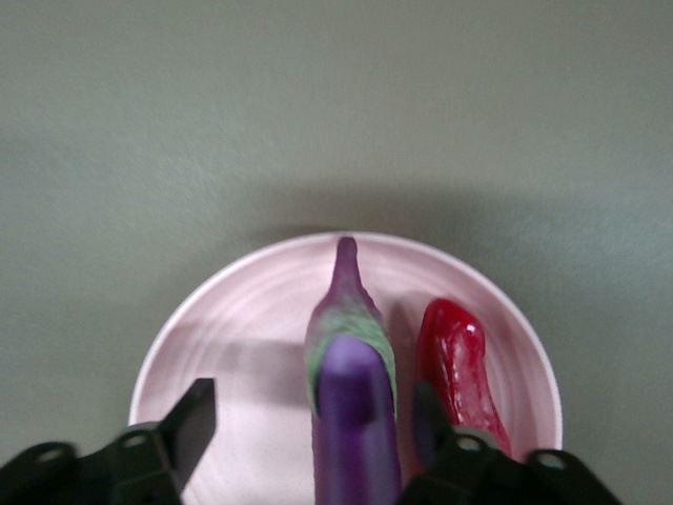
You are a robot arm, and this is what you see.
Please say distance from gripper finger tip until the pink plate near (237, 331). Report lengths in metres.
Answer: 0.059 metres
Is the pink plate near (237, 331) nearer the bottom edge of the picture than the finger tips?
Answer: no
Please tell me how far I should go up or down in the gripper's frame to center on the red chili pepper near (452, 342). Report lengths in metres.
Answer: up 0.024 metres
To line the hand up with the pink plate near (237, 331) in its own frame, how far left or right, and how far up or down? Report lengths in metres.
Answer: left 0.040 metres, up 0.022 metres
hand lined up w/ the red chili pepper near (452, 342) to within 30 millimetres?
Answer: no
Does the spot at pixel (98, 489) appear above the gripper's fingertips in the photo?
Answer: no
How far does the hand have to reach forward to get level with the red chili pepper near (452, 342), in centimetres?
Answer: 1.3 centimetres
